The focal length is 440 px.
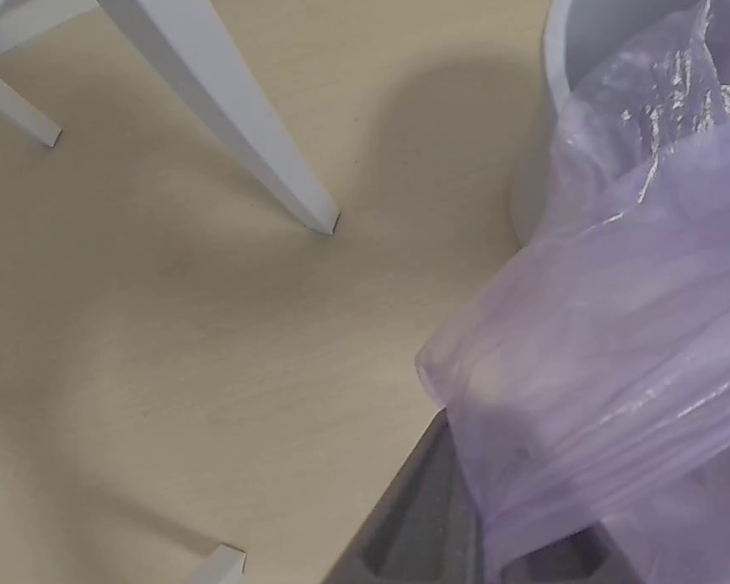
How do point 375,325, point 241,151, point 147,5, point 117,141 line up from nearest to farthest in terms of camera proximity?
point 147,5
point 241,151
point 375,325
point 117,141

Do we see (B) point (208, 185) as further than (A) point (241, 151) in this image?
Yes

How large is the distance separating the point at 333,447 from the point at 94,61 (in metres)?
0.531

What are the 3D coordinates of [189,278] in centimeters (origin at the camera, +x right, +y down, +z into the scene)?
(-17.1, -0.8, 43.1)

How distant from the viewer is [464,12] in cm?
42.6

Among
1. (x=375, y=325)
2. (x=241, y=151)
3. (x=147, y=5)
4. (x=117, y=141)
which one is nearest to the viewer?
(x=147, y=5)

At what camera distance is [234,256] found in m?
0.427

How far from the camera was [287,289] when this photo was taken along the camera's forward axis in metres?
0.417

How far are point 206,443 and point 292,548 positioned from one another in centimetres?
12.0

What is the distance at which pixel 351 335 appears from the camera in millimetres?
405

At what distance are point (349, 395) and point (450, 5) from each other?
1.432 ft

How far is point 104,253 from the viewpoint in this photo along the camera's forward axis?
447 mm

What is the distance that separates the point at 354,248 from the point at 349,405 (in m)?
0.142

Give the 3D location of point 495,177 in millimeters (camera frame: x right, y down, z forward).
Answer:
(125, -110, 401)

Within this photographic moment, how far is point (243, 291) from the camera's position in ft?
1.386

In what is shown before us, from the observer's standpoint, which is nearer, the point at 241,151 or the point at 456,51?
the point at 241,151

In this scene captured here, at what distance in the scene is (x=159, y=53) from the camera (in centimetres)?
14.4

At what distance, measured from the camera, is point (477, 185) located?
40.3 centimetres

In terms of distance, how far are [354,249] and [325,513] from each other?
24.1cm

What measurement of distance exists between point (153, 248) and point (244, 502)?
25.4 cm

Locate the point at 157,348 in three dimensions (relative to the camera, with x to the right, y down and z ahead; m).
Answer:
(-0.202, 0.059, 0.428)

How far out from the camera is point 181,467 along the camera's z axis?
415mm
